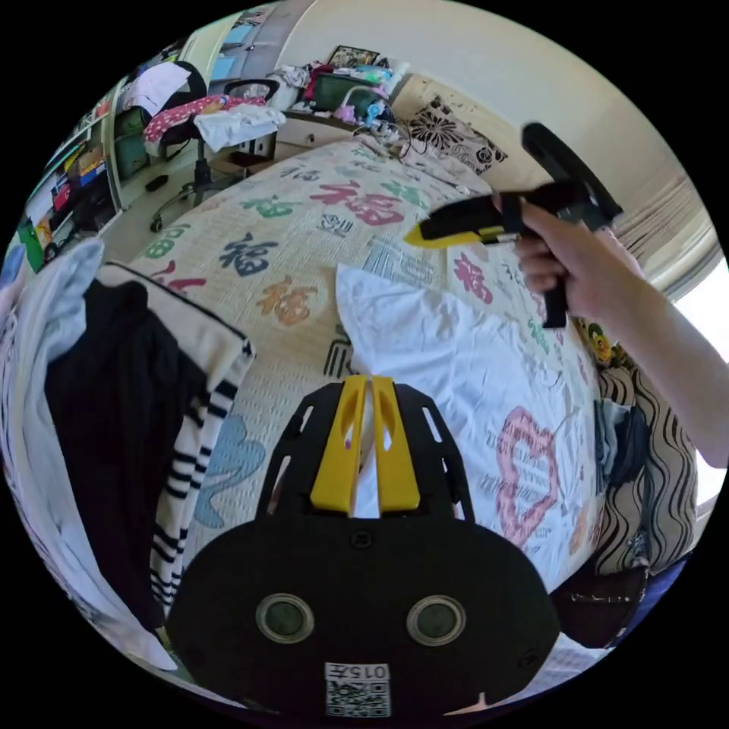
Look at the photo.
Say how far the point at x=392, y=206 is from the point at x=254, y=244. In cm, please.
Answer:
roughly 39.6 cm
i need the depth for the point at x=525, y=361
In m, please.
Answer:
Its depth is about 0.431 m.
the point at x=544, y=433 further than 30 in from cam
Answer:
No
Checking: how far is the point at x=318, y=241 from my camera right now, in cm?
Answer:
Maybe 32.4 cm.
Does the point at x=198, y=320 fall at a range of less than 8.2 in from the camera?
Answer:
Yes
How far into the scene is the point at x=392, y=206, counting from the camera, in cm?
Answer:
Estimated at 47.2 cm.
